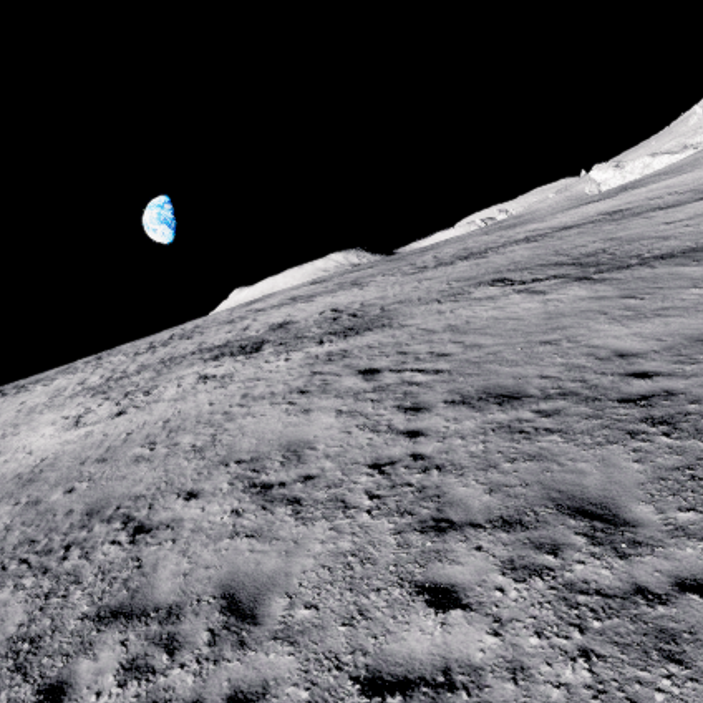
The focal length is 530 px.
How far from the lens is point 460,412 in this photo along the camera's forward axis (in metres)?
9.80

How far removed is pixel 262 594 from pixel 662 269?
50.2 ft

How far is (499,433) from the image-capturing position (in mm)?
8478

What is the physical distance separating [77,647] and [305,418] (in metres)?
6.18

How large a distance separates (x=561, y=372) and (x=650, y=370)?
1630 mm

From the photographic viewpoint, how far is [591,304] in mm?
14387

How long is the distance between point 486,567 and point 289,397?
30.4ft

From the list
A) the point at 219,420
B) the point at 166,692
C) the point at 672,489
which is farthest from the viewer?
the point at 219,420

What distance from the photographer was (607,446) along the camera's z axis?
7163 millimetres

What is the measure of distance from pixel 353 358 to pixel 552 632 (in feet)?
39.6

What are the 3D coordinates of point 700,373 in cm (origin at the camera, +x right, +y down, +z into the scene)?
(575, 36, 842)

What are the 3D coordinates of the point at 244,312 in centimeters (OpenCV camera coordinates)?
(-1051, -407, 5361)

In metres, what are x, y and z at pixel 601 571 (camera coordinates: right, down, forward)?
(2.39, 2.08, 5.12)

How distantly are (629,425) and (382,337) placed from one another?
36.7ft

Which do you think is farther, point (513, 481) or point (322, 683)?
point (513, 481)

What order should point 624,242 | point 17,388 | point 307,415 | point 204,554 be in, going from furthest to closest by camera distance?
point 17,388 > point 624,242 > point 307,415 > point 204,554

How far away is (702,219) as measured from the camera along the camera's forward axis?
72.3 feet

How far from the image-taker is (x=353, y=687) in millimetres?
4843

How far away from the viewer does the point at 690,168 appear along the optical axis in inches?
1751

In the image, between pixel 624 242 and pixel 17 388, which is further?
pixel 17 388

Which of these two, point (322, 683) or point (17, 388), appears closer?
point (322, 683)

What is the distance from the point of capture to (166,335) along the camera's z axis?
58936mm

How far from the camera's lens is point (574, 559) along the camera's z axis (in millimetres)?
5375
